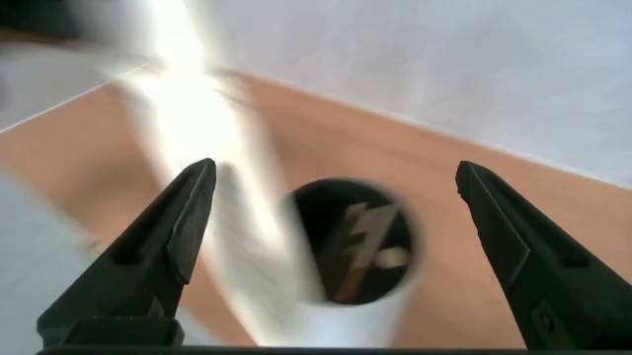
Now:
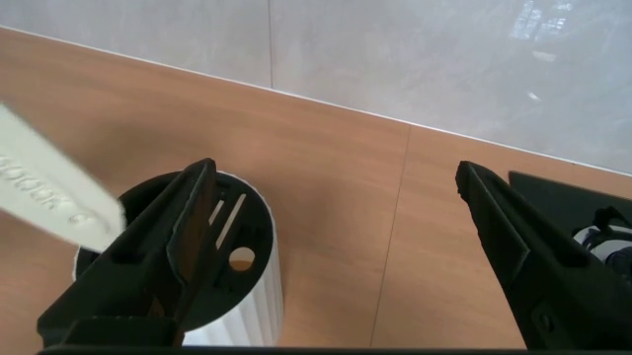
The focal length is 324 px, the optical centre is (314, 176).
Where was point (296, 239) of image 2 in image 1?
hidden
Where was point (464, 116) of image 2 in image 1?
[599, 154]
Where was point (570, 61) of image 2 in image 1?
out of view
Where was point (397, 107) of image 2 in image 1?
[517, 139]
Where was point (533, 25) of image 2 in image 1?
out of view
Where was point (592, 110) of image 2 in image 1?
out of view
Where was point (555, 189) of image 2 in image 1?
out of view
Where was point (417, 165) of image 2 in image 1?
[536, 199]
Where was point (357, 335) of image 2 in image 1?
out of view
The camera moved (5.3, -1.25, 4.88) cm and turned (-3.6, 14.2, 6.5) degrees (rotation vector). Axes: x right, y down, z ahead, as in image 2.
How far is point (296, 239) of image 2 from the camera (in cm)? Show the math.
In image 1: hidden, so can't triangulate
Depth ≈ 47.6 cm
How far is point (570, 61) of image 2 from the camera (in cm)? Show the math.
In image 1: out of view, so can't triangulate
Depth ≈ 49.0 cm
